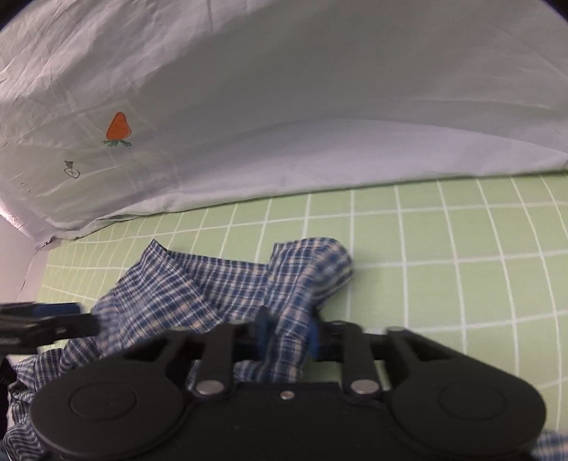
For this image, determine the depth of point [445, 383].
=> The range from the camera to point [445, 383] is 5.2 cm.
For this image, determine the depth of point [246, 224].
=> The range from the camera to point [246, 224] is 24.5 cm.
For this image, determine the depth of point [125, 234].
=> The range from the camera to point [125, 234] is 31.8 cm.
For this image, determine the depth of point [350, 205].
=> The range from the camera to point [350, 205] is 21.6 cm.
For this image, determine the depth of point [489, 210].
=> The range from the camera to point [489, 210] is 17.1 cm.
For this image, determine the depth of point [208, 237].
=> The range from the camera to point [208, 237] is 25.4 cm.
